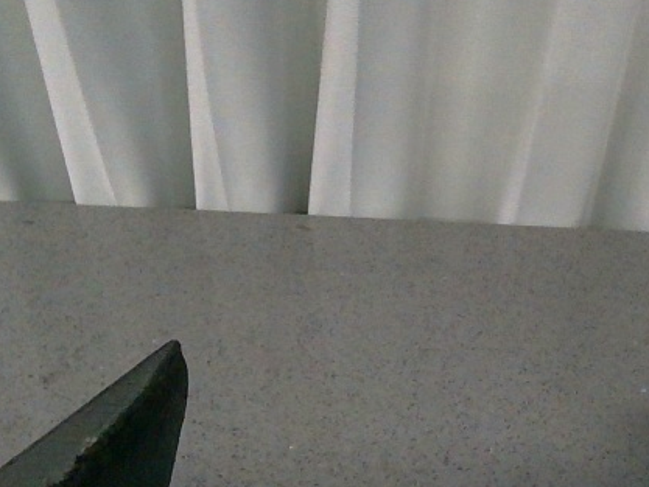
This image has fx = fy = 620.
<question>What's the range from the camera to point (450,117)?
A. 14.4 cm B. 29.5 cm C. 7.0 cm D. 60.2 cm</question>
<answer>D.</answer>
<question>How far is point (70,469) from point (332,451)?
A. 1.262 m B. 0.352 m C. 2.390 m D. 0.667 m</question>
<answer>B.</answer>
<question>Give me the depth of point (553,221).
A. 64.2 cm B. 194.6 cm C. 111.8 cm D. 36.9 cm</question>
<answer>A.</answer>
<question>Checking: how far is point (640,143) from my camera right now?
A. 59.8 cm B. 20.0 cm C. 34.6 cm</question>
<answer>A.</answer>
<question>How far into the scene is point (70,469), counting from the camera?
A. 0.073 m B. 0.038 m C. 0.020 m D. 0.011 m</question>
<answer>A.</answer>
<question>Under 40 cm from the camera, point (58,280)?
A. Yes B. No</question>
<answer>B.</answer>
